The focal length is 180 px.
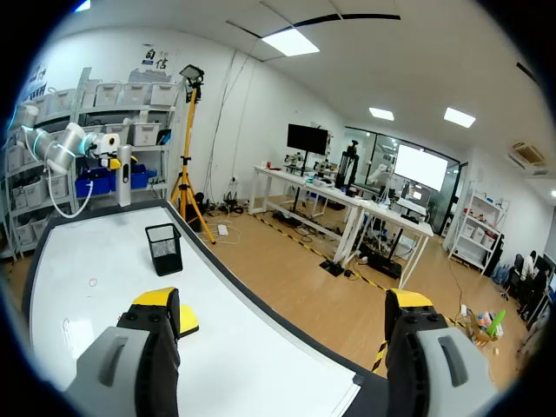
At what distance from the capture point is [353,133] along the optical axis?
17.111ft

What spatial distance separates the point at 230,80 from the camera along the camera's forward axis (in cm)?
224.3

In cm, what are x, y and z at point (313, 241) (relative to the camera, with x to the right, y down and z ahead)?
(40.3, 37.2, 236.0)

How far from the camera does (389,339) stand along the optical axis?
0.06 metres

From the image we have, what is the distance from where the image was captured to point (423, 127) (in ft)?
10.38

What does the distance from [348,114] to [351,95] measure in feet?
4.83

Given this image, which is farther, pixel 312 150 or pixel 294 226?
pixel 294 226

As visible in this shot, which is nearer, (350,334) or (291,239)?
(350,334)

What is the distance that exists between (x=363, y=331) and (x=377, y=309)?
325mm

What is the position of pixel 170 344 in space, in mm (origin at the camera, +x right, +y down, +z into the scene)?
(-47, 55, 51)

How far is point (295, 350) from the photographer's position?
25.7 centimetres

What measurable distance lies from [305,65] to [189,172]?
2.69 m

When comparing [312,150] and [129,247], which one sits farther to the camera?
[312,150]

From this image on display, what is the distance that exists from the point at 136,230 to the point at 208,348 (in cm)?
47.3

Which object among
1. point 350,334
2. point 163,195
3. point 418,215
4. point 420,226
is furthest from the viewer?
point 163,195

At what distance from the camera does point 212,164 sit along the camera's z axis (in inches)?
103.00

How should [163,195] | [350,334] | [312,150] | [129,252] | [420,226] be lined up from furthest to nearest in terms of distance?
[312,150]
[163,195]
[420,226]
[350,334]
[129,252]

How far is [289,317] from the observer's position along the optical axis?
1170 mm

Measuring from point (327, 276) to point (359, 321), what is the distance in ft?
1.98

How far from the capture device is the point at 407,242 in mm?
2308

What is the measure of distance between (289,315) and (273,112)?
3273 mm

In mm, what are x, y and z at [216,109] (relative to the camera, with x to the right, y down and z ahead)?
(-982, -1551, 2302)

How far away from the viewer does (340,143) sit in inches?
209.80
